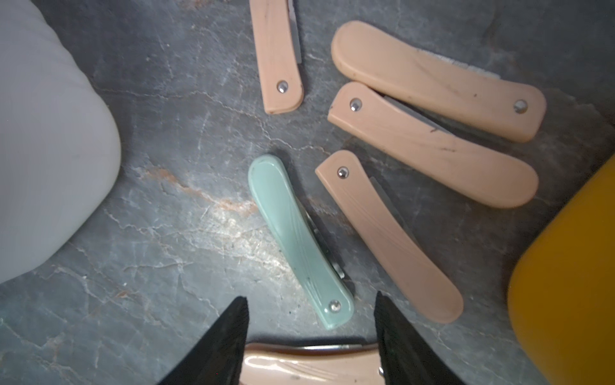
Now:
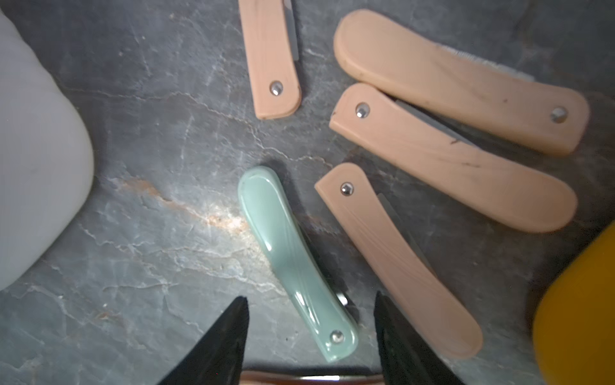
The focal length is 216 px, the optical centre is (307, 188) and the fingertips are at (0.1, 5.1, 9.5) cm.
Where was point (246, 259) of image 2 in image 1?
[254, 239]
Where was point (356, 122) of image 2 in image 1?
[351, 114]
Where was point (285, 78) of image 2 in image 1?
[290, 78]
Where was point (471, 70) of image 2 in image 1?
[445, 70]
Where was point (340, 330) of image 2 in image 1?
[337, 300]
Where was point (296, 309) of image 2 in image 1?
[299, 282]
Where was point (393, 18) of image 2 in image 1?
[381, 27]
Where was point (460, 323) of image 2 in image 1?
[443, 291]
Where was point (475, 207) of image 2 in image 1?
[453, 186]
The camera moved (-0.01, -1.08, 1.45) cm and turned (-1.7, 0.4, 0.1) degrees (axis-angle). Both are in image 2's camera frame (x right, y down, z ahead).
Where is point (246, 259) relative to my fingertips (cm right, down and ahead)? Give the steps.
Match in image 1: (254, 239)
Lens distortion: small
Without the rotation = (254, 239) rotated by (1.7, -0.4, -0.1) degrees = (253, 232)
Disparity in y = 232 - 259 = -27 px
Pixels from centre = 232 - 188 = 44 px
Depth = (focal length * move down - pixels from centre * move ahead) / disparity = (216 * (-1.08) - 44 * 1.45) / (-27) = (-233.28 - 63.8) / (-27) = -297.08 / (-27) = 11.0 cm
Right of the camera ≈ -3.1 cm
Down from the camera ≈ 3.4 cm
From the fingertips = (right, down, depth) - fingertips = (-3.1, 3.4, 11.0) - (0.1, 5.1, 9.5) = (-3.2, -1.7, 1.5) cm
Between the fingers? no
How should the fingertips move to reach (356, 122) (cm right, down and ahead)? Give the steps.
Match in image 1: (351, 114)
Lens distortion: small, but non-square pixels can throw off triangulation
Estimated depth ≈ 8.9 cm
Right of the camera ≈ 2.0 cm
Down from the camera ≈ -2.5 cm
From the fingertips = (right, down, depth) - fingertips = (2.0, -2.5, 8.9) - (0.1, 5.1, 9.5) = (1.9, -7.6, -0.6) cm
Between the fingers? no
